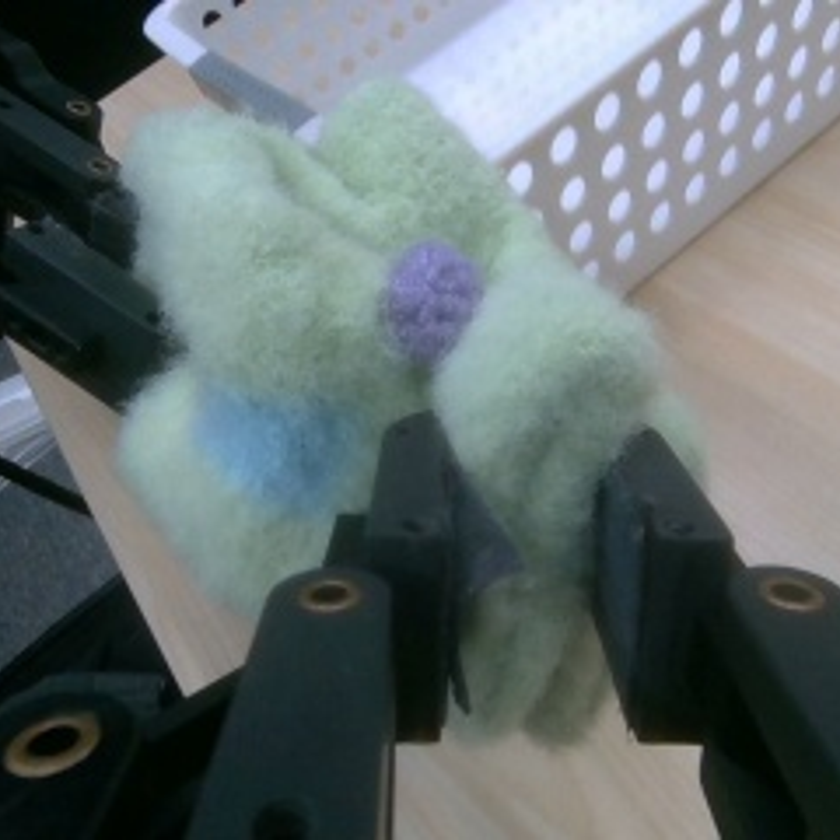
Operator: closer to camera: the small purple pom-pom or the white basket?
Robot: The small purple pom-pom
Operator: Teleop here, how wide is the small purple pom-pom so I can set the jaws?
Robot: Around 11 mm
